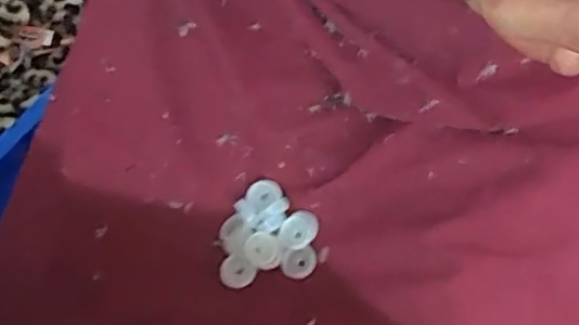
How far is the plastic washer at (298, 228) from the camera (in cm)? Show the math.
Edges: (278, 230), (318, 230)
Physical size ≈ 2.1 cm
Size in pixels = 318 - 278 = 40 px
Focal length ≈ 650 px
Depth = focal length * physical size / size in pixels = 650 * 2.1 / 40 = 34.1 cm
